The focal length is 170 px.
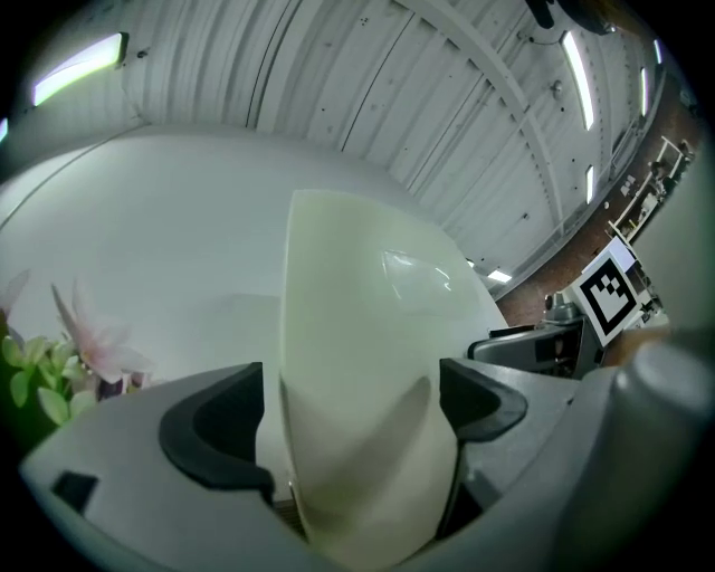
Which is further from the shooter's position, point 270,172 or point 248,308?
point 270,172

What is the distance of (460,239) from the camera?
234.0 cm

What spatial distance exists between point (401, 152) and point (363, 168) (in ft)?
1.853

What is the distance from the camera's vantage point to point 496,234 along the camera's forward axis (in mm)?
2380

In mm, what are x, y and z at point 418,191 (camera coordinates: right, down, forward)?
(641, -979, 1596)

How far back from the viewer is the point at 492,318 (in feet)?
1.437

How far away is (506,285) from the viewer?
12.957 feet

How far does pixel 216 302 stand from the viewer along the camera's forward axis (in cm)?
18.9

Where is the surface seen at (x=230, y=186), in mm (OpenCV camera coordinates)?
(-339, -262, 349)

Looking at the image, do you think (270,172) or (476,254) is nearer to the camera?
(270,172)

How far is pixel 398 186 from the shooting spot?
104.2 cm

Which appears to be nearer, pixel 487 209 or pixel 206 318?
pixel 206 318

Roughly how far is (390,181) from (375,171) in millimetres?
148

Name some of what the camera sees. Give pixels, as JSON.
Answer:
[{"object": "panel", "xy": [358, 368]}]

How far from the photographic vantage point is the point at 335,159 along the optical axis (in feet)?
2.895

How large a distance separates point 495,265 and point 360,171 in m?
3.803

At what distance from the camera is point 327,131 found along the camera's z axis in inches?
39.57

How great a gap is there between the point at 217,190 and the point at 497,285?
538.7 centimetres
